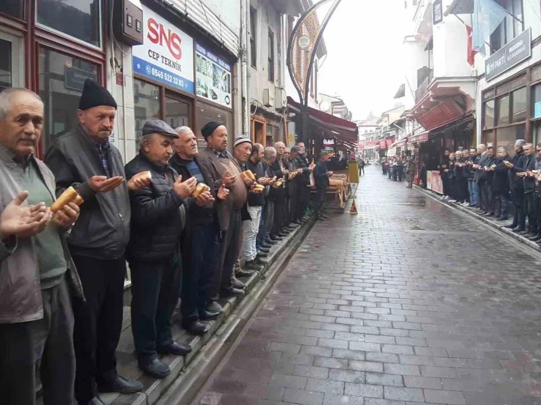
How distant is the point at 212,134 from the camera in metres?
5.07

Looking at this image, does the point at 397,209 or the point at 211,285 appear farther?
the point at 397,209

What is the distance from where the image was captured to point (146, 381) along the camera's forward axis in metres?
3.44

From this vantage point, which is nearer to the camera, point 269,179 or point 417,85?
point 269,179

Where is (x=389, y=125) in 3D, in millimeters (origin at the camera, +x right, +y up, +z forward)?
(14457, 9419, 55449)

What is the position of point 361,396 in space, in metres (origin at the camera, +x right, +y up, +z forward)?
(0.71, -1.53, 3.56)

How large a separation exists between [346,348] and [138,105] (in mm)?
4320

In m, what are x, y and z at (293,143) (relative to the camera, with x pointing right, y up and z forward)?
(0.90, 2.31, 17.67)

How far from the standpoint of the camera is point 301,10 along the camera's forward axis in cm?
1658

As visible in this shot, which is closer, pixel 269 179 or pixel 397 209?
pixel 269 179

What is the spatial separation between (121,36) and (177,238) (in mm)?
3198

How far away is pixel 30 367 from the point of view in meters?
2.18

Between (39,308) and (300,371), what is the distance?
8.16ft

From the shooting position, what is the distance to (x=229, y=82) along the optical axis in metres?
10.7

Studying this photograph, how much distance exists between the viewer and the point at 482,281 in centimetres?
687

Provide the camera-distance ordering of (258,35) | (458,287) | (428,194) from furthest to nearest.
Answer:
(428,194), (258,35), (458,287)

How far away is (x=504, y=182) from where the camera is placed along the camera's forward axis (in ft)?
39.2

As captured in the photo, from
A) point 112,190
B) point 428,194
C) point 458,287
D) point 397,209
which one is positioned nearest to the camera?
point 112,190

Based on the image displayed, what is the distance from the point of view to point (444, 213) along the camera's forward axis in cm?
1498

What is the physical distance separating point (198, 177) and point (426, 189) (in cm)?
2181

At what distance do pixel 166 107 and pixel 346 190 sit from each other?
428 inches

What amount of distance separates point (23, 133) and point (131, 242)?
136 centimetres

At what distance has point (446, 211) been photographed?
15475 mm
